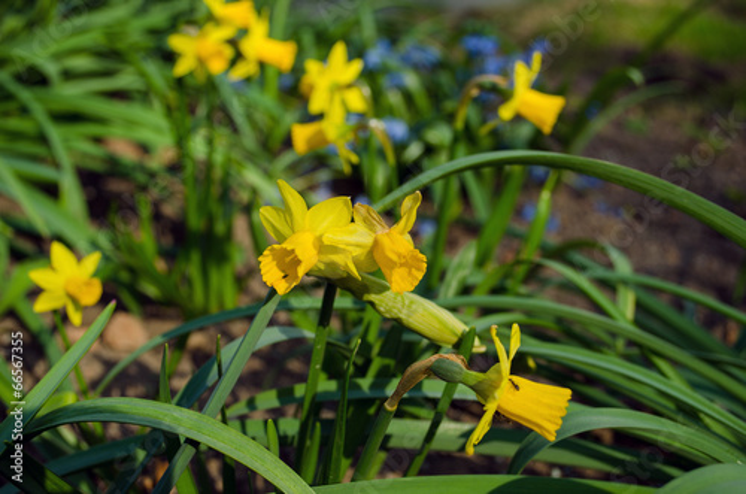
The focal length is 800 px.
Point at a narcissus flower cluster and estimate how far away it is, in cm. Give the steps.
Position in the image: (339, 242)
Opposite edges: (264, 227), (424, 255)
Span in pixels = √((424 - 264)² + (255 - 227)²) = 162 px
Real span ≈ 6.5 cm
Distance from the camera = focal length · real span / span in pixels = 800 · 6.5 / 162 = 32.1 cm
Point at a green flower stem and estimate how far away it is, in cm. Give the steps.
Position in the image: (312, 385)
Opposite edges: (302, 476), (328, 284)
Span in pixels = √((328 - 302)² + (476 - 284)²) = 194 px
Real span ≈ 9.2 cm
Distance from the camera = focal length · real span / span in pixels = 800 · 9.2 / 194 = 37.9 cm
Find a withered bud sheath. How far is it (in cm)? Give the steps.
Position in the image: (427, 369)
Opposite edges: (384, 403), (463, 357)
Span in pixels = √((463 - 384)² + (403 - 357)²) = 91 px
Real span ≈ 3.6 cm
Distance from the camera = focal length · real span / span in pixels = 800 · 3.6 / 91 = 31.6 cm
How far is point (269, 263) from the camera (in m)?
0.326
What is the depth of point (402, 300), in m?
0.339
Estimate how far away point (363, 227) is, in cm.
32.2
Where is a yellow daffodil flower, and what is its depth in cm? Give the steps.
Position in the image: (515, 396)
Opposite edges: (467, 372), (558, 427)
Span in pixels = √((558 - 467)² + (427 - 372)²) = 106 px
Real span ≈ 4.2 cm
Distance from the camera = focal length · real span / span in pixels = 800 · 4.2 / 106 = 31.7 cm
